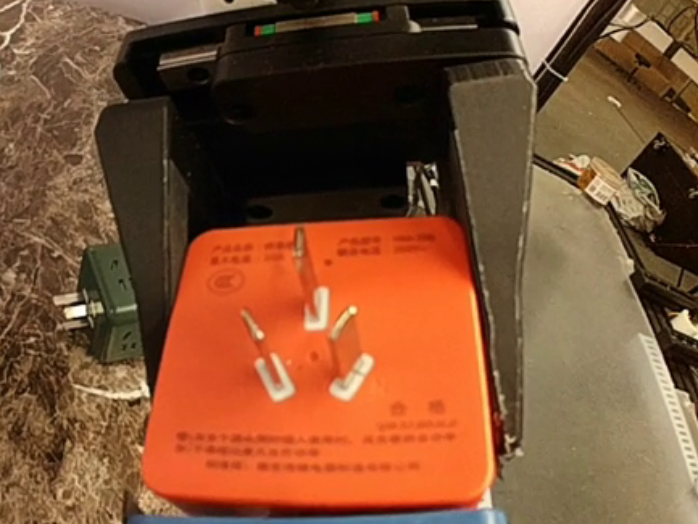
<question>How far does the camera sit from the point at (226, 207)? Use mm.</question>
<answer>157 mm</answer>
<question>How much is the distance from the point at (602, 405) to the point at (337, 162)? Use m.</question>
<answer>0.502 m</answer>
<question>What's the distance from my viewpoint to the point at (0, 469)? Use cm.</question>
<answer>24.3 cm</answer>
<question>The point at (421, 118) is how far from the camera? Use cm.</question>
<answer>13.4 cm</answer>
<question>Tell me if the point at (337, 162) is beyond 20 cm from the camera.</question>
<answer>No</answer>
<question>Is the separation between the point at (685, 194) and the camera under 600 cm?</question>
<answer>Yes</answer>
